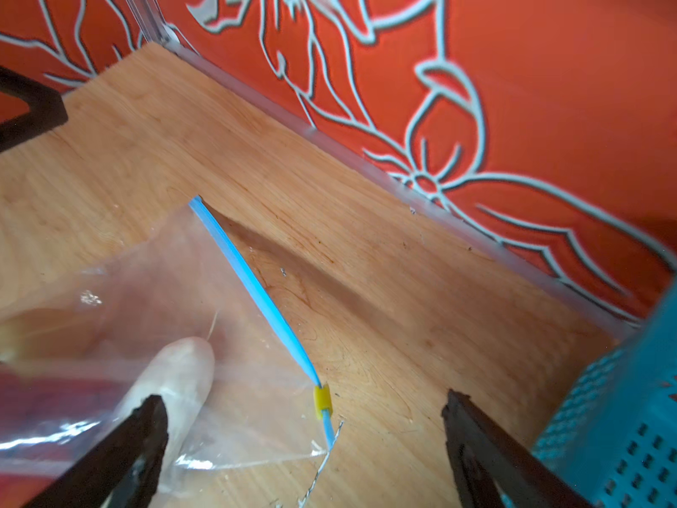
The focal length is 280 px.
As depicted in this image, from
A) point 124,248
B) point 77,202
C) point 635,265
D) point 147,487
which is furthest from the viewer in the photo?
point 77,202

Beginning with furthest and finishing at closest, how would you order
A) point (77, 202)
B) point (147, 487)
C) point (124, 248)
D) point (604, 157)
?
point (77, 202) → point (124, 248) → point (604, 157) → point (147, 487)

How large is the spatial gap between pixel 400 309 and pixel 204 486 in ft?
0.640

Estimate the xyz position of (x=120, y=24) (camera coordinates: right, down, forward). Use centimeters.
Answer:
(-35.4, -35.0, 41.3)

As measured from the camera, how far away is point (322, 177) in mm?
313

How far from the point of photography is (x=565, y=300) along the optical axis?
27.3 cm

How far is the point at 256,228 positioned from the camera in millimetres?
286

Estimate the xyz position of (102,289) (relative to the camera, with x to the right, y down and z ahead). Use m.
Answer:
(-0.231, 0.033, 0.255)

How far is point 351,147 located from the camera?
0.347m

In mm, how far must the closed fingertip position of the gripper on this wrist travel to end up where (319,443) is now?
145

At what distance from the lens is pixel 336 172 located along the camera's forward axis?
1.038ft

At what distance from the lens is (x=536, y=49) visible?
18.4cm

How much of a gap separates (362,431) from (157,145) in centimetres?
36.7

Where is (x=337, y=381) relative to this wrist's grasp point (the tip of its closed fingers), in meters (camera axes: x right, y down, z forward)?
(0.010, 0.047, 0.136)

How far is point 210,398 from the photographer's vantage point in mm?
222

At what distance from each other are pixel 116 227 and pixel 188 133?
0.453 feet

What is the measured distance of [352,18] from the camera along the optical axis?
0.239 meters

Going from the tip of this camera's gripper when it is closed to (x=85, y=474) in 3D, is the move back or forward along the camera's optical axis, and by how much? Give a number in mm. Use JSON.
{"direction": "back", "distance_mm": 37}

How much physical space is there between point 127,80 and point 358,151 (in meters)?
0.357

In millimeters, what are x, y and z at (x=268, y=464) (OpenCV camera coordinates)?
(-52, 143, 207)

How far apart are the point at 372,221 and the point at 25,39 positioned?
528 mm

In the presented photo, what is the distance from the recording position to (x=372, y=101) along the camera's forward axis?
0.932 ft

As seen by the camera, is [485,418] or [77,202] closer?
[485,418]

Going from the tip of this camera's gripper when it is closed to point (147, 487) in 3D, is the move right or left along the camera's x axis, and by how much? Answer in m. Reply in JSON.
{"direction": "left", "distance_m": 0.043}

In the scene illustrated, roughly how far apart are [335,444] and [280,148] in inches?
11.09

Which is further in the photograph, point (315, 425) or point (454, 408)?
point (315, 425)

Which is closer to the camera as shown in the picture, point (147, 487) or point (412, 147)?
point (147, 487)
